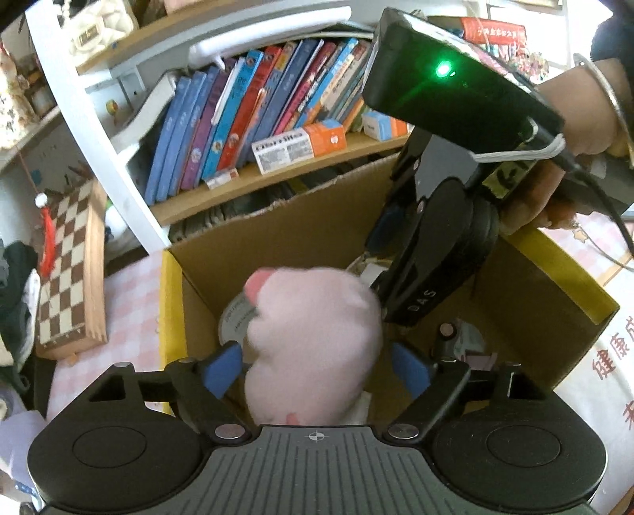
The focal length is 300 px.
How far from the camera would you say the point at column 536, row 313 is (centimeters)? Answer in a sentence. The point at column 536, row 313 is at a depth of 16.6 cm.
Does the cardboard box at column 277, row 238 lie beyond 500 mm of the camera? No.
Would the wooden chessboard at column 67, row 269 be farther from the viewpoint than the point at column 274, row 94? No.
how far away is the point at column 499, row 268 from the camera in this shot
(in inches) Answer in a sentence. The point at column 499, row 268 sits 7.7 in from the camera.
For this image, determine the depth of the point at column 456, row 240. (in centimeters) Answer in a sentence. Seen from the camera, the point at column 456, row 240 lies at a depth of 10.9 cm.
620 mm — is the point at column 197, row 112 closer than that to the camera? Yes.
